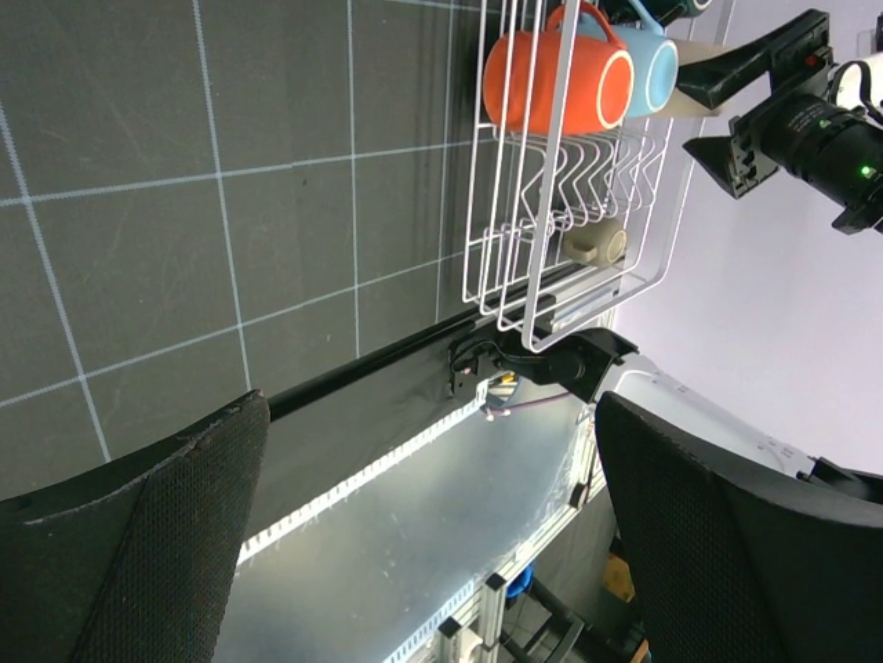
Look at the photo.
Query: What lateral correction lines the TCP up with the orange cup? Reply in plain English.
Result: 125 mm to the right, roughly.
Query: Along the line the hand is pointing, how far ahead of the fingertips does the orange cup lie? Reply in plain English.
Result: Looks like 326 mm.
